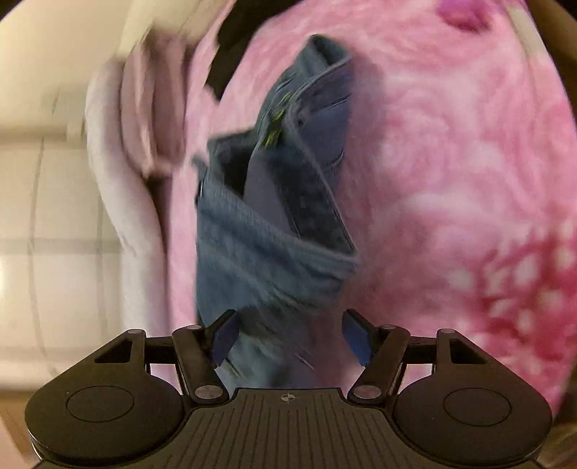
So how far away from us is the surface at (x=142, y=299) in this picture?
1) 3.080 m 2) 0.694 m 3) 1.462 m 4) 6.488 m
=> 2) 0.694 m
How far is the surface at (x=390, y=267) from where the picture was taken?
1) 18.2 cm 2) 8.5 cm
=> 1) 18.2 cm
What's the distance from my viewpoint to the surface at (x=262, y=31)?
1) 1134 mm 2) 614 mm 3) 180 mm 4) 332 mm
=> 4) 332 mm
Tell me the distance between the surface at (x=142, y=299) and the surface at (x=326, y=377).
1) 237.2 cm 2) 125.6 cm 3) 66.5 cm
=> 3) 66.5 cm
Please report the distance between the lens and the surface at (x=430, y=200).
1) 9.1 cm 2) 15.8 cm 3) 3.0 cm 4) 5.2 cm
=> 2) 15.8 cm
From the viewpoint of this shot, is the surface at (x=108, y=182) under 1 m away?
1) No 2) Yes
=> 2) Yes
